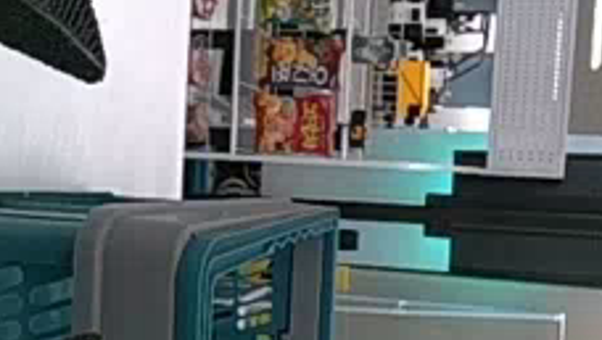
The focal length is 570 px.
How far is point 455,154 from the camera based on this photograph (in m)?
1.59

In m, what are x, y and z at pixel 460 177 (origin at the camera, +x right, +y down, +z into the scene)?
(0.426, 0.022, 1.510)

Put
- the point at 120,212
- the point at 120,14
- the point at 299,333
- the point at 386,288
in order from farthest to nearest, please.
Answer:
the point at 386,288 → the point at 120,14 → the point at 299,333 → the point at 120,212

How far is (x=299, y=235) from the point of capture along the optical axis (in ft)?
1.25

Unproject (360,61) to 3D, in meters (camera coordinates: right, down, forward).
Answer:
(0.143, -0.258, 1.384)

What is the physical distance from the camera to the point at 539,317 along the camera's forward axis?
1940mm

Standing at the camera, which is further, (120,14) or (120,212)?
(120,14)

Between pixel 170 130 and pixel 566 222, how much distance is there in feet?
3.44

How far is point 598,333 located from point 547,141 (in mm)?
992

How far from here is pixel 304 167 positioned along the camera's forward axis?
237.8 centimetres

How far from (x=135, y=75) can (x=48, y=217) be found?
387mm

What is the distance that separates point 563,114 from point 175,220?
1395mm

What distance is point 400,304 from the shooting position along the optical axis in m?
2.14

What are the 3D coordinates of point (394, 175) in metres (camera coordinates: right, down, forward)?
(0.377, 0.023, 2.285)

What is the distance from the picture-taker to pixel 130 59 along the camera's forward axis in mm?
637

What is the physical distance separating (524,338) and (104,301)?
7.002 feet

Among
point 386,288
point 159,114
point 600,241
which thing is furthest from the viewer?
point 386,288

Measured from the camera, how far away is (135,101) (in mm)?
643

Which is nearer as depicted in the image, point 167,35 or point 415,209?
point 167,35

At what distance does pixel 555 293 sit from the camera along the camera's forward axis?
205.9 cm

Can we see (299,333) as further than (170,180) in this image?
No

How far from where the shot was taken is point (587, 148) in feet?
6.30

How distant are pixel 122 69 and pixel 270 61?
37.26 inches
